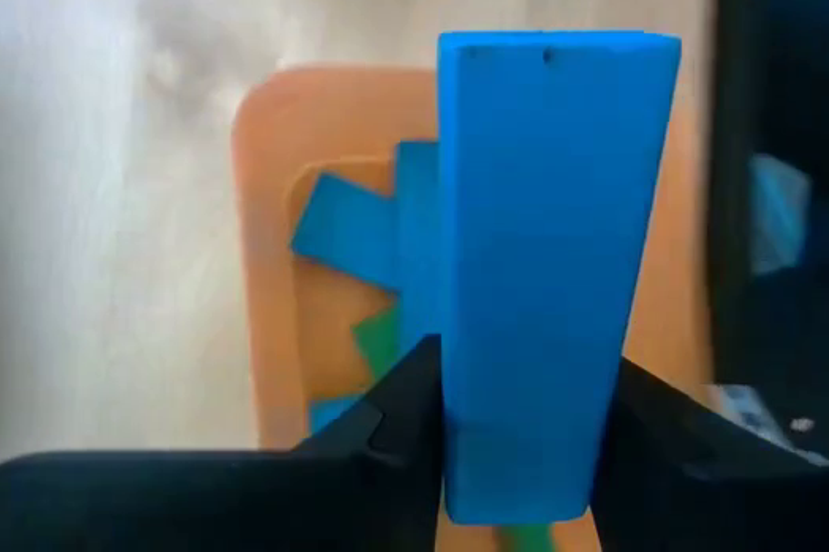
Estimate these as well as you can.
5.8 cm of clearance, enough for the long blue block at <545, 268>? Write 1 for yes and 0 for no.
1

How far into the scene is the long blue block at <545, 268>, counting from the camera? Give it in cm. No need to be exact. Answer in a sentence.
Looking through the camera, the long blue block at <545, 268> is about 6 cm away.

